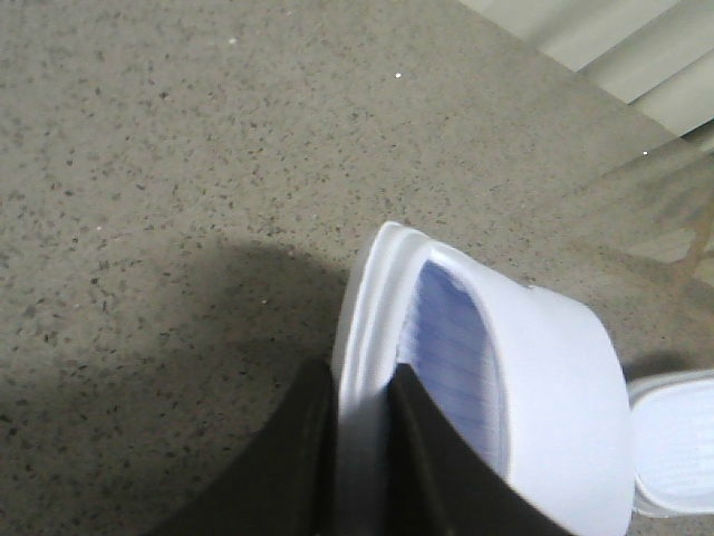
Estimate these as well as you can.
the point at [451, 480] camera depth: 2.9 inches
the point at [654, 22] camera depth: 21.6 inches
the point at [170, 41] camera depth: 9.5 inches
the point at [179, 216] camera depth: 8.3 inches
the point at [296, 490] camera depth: 2.7 inches
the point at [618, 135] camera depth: 23.6 inches
